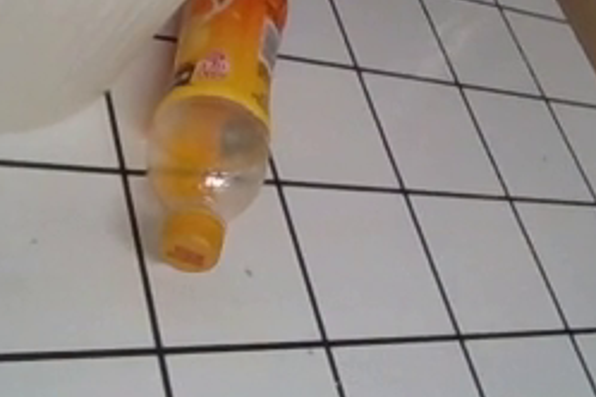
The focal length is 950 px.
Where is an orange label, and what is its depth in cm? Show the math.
Pixel: (238, 8)
Edge pixels: (183, 25), (279, 45)
Apparent size = √((279 - 183)² + (45 - 25)²) = 98 px
True size ≈ 5.6 cm
Depth = focal length × true size / apparent size = 950 × 5.6 / 98 = 54.3 cm
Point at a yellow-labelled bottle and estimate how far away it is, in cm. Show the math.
Pixel: (211, 115)
Edge pixels: (159, 107), (268, 121)
Apparent size = √((268 - 159)² + (121 - 107)²) = 110 px
True size ≈ 5.8 cm
Depth = focal length × true size / apparent size = 950 × 5.8 / 110 = 50.1 cm
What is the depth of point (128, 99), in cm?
53.6
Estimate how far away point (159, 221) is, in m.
0.49
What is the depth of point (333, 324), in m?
0.51
